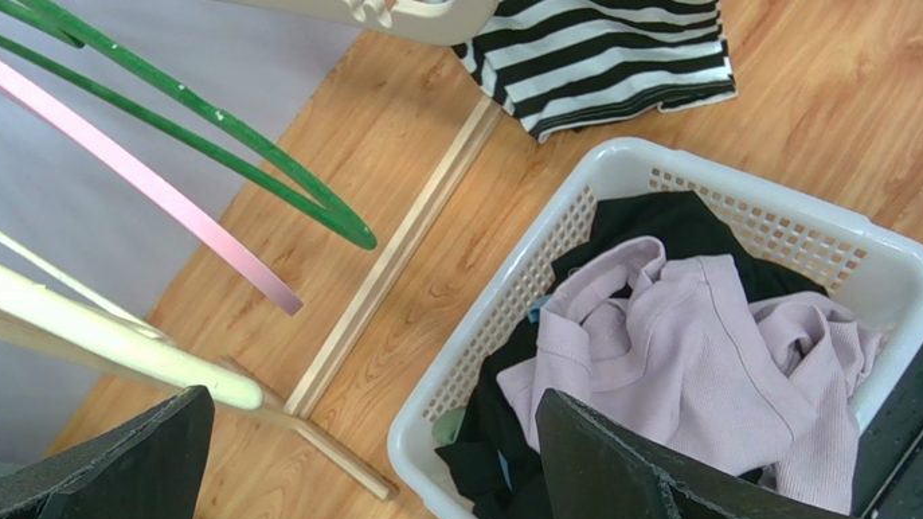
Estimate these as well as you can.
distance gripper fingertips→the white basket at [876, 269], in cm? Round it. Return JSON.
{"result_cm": 44}
